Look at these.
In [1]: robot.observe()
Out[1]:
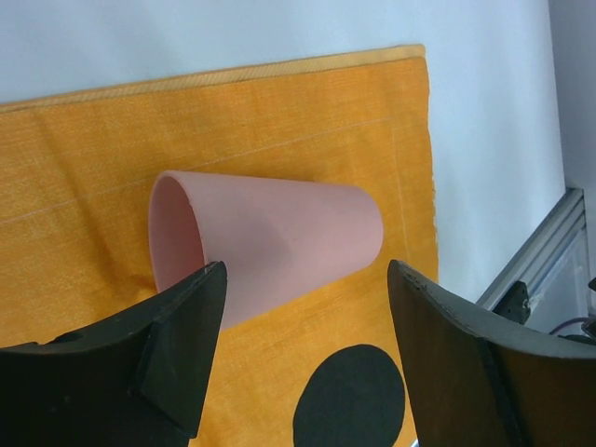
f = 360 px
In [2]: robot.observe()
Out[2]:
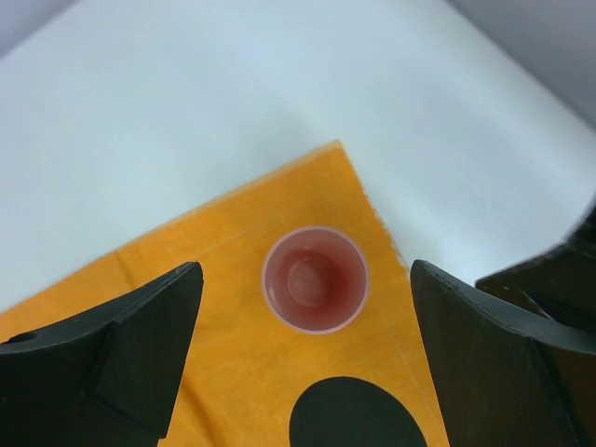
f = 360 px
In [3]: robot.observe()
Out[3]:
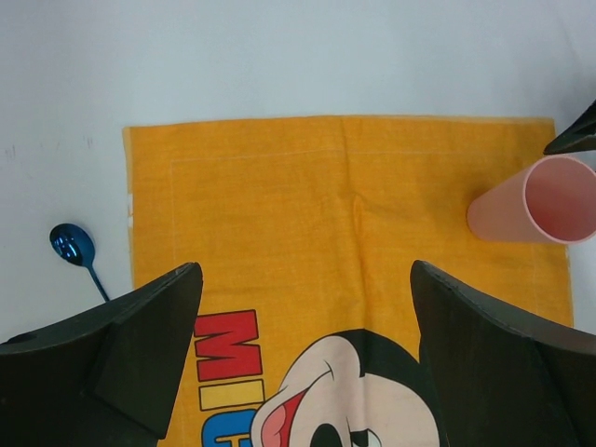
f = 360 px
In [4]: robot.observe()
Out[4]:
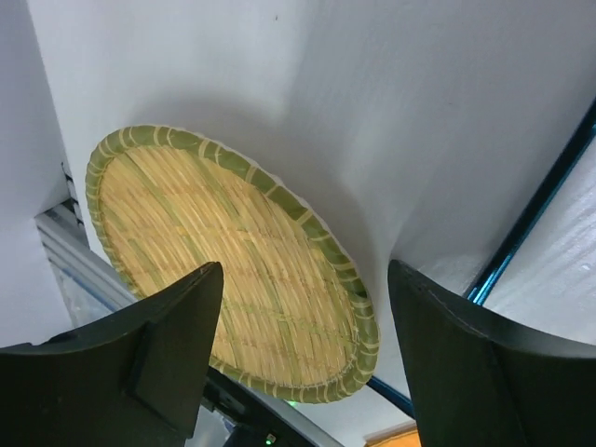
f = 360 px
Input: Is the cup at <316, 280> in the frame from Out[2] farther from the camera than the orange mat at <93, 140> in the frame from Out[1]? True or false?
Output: true
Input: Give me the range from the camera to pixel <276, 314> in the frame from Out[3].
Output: 43 centimetres
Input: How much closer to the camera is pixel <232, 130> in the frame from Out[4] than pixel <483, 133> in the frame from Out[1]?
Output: 24 centimetres
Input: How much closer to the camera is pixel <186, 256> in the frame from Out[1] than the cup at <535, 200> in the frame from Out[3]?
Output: 22 centimetres
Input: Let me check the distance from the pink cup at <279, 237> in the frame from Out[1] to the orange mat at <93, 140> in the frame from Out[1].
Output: 11 centimetres
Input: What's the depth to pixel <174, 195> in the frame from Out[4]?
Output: 17 centimetres
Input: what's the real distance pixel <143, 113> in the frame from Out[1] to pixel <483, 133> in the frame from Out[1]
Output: 35 centimetres
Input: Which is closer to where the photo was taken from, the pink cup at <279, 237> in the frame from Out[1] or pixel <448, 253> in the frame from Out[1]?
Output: the pink cup at <279, 237> in the frame from Out[1]
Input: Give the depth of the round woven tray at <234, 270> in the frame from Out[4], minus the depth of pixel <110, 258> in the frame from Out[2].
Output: -24 centimetres
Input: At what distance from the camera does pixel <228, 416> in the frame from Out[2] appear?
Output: 39 centimetres
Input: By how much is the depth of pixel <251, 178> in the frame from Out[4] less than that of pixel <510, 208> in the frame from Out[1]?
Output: 33 centimetres
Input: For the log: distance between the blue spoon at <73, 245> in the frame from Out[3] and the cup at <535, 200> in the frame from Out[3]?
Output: 54 centimetres
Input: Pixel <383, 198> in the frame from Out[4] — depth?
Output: 13 centimetres
